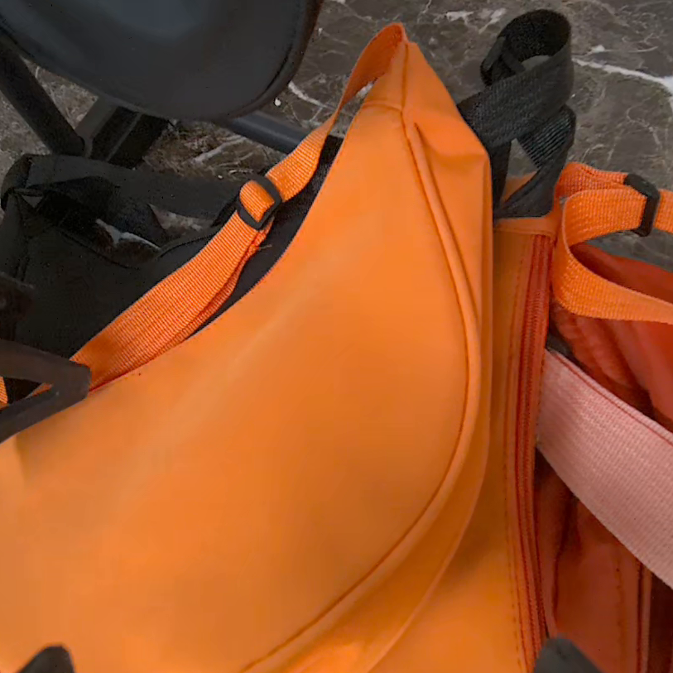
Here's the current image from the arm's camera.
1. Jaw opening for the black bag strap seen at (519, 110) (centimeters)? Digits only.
4.8
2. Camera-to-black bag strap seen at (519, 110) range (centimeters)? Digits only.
23.3
